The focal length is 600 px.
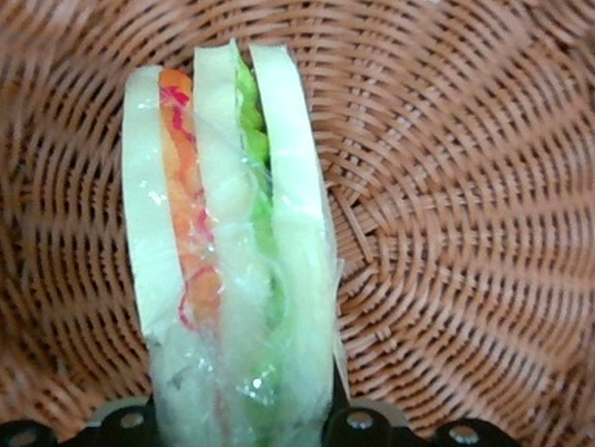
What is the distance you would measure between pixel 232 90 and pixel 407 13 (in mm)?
78

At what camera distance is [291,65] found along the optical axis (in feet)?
0.539

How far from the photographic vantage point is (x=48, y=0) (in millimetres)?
188

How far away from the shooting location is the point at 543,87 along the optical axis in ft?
0.672

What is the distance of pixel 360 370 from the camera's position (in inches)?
8.92

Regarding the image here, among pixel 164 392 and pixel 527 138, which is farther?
pixel 527 138

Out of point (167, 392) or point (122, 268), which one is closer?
point (167, 392)

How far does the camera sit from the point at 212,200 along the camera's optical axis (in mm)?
147

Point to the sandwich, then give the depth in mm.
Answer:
(221, 268), 142 mm

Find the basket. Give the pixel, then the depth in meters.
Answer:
(544, 110), 0.207 meters

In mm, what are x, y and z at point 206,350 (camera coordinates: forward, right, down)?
(136, -20, 28)

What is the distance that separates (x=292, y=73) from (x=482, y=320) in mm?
117

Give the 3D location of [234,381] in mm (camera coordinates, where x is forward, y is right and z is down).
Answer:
(134, -14, 34)

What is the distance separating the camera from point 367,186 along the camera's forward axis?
8.36 inches

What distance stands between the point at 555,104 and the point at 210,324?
0.146 m

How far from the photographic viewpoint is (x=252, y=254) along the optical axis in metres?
0.143

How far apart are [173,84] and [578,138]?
142mm

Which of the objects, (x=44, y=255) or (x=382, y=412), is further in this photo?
(x=44, y=255)

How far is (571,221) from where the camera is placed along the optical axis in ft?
0.698
